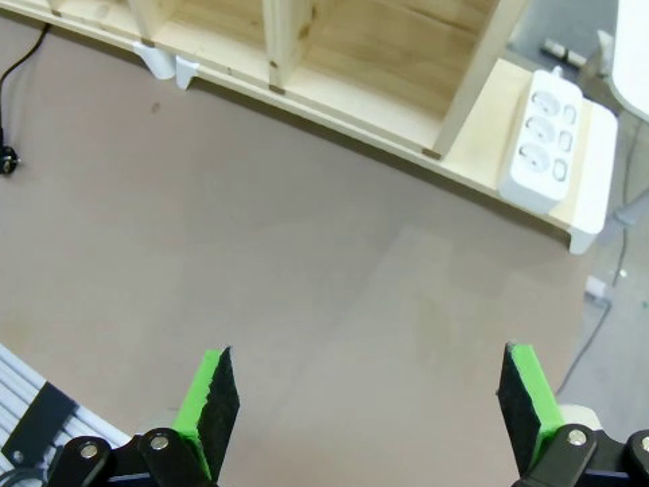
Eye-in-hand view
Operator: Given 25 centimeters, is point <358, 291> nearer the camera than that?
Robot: nope
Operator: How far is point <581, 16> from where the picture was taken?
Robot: around 192.3 centimeters
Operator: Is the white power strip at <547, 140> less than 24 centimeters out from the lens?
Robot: nope
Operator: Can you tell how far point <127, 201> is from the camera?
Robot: around 55.0 centimeters
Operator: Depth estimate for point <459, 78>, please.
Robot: around 54.7 centimeters
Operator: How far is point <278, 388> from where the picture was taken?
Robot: around 48.9 centimeters
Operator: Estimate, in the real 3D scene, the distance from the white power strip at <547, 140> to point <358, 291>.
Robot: around 27.1 centimeters
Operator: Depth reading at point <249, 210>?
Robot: around 55.2 centimeters
